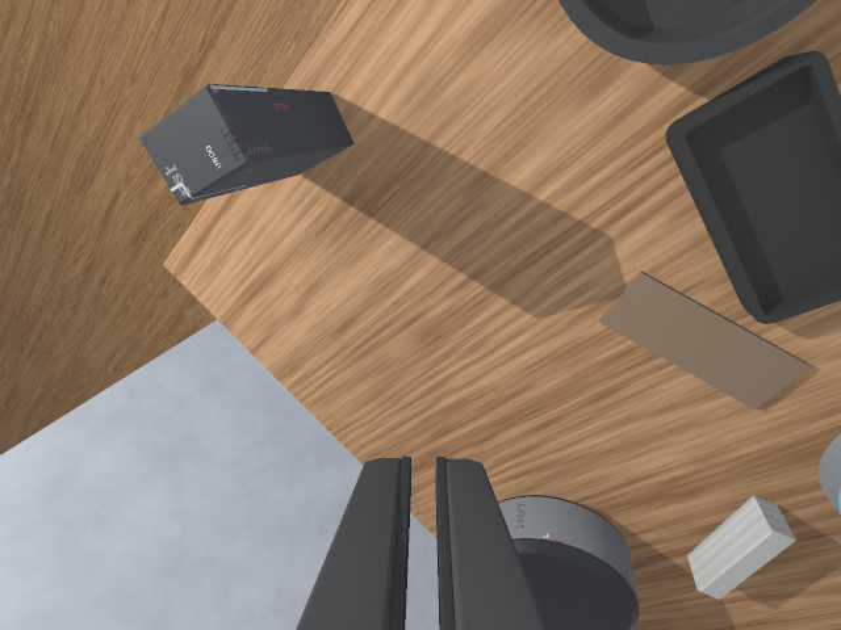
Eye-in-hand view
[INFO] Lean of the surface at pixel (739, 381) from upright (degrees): 90
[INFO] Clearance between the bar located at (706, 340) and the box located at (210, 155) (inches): 4.9
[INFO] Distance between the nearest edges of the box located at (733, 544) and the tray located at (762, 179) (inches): 3.7
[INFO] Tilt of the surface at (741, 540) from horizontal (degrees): 90
